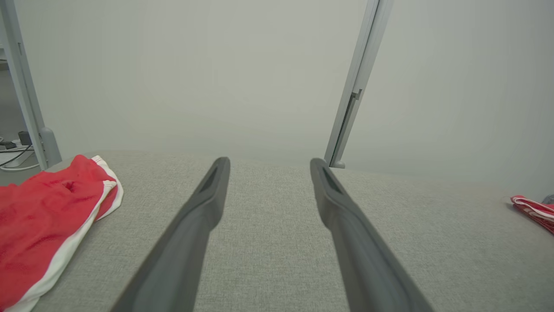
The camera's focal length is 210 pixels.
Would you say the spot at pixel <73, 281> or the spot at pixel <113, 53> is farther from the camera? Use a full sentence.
Between the spot at pixel <73, 281> and the spot at pixel <113, 53>, the object deeper in the scene is the spot at pixel <113, 53>.
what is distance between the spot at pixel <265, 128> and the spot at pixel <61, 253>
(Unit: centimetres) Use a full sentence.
A string stretched from the spot at pixel <265, 128> to the spot at pixel <61, 253> would measure 57.2 centimeters.
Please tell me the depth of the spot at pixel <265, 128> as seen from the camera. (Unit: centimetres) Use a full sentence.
The spot at pixel <265, 128> appears at a camera distance of 70.7 centimeters.
